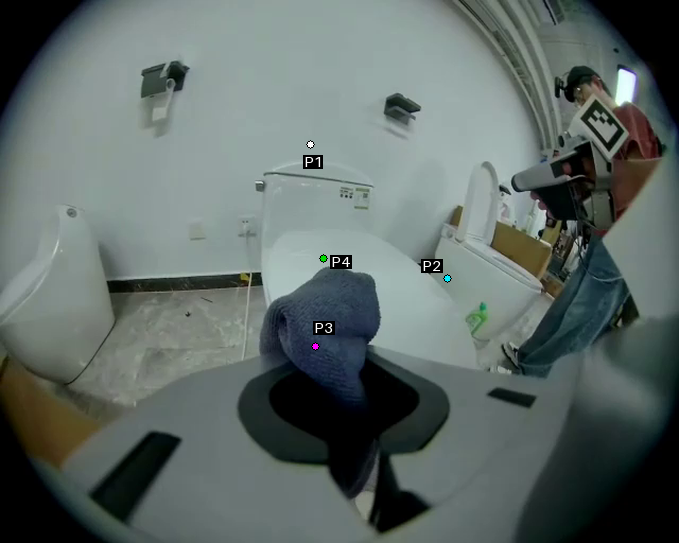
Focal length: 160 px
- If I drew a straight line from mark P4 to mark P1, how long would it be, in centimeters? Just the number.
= 62.7
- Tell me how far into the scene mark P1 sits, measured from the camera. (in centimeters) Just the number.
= 61.3
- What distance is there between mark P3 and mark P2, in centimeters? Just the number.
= 111.6
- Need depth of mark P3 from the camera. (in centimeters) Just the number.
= 5.1
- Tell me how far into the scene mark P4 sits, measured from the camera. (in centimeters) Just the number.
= 31.9
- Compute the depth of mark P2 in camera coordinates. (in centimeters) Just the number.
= 92.0
